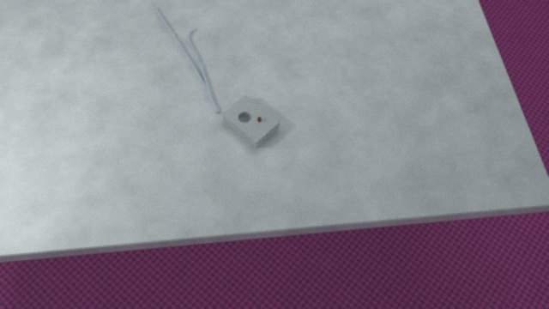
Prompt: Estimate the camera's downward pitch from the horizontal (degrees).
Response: 61 deg

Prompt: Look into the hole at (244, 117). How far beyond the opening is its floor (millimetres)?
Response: 13 millimetres

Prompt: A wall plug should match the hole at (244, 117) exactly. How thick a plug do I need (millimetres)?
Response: 23 millimetres

